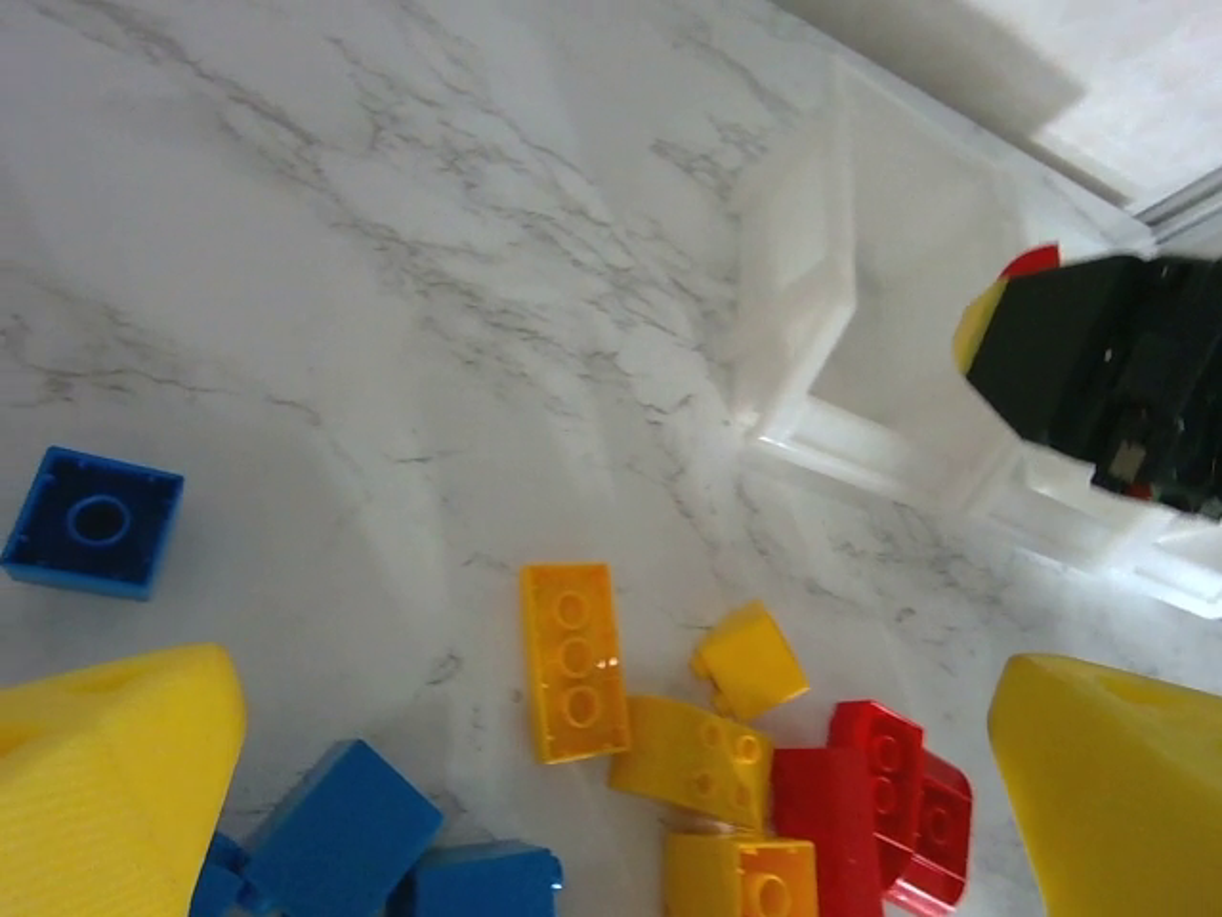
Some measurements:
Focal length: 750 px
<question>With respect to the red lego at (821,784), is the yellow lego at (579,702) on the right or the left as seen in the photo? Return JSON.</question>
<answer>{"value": "left"}</answer>
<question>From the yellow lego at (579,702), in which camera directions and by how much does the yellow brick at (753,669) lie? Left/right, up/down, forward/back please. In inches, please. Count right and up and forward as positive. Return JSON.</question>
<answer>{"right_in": 2.5, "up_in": 0.1, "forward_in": 1.0}</answer>
